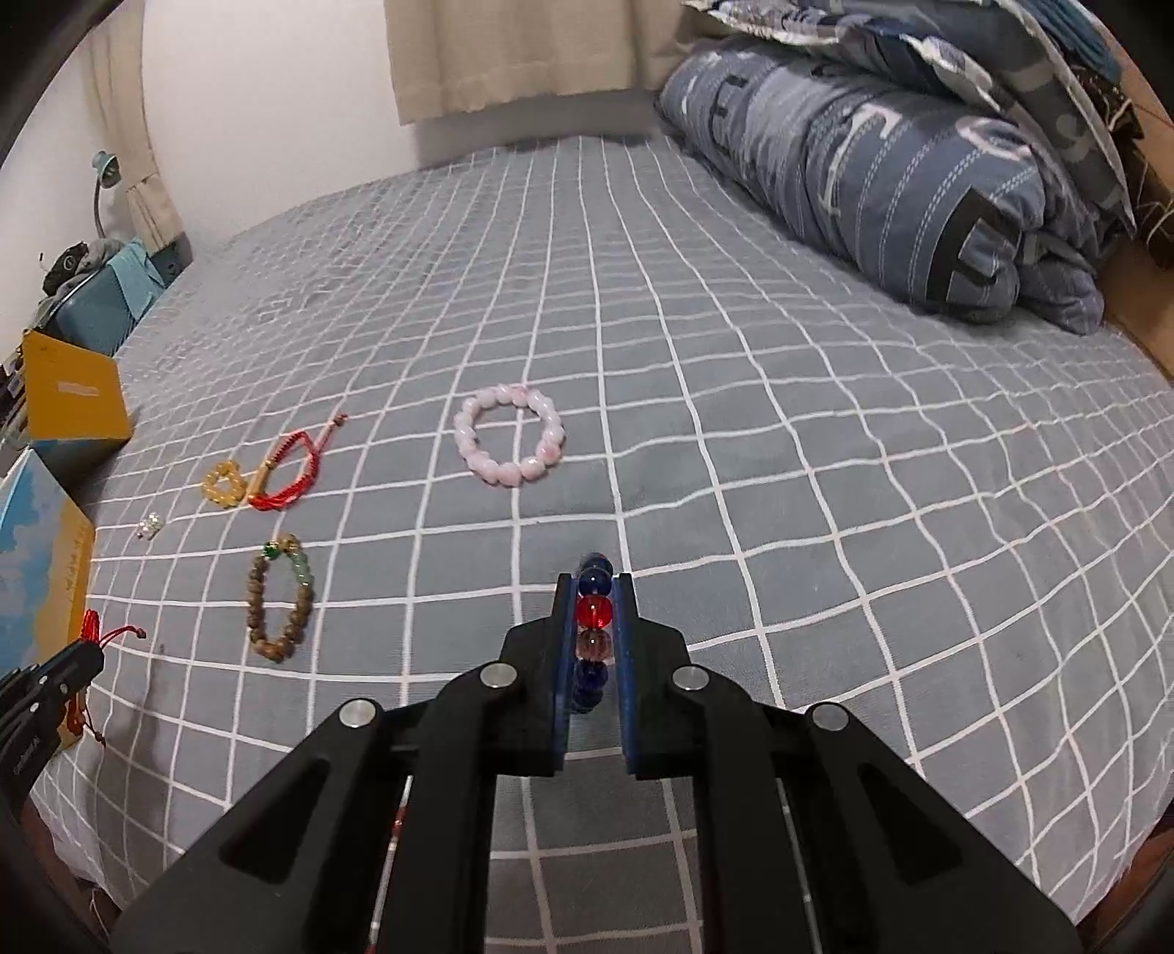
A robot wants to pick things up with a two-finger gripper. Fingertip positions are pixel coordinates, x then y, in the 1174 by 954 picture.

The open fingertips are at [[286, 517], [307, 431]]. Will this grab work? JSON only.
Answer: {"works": true}

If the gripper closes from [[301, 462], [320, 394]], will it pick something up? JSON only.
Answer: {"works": false, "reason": "slips"}

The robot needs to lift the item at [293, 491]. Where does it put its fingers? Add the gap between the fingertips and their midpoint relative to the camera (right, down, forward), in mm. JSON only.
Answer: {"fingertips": [[267, 522], [312, 430]], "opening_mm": 85, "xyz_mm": [-203, -3, 248]}

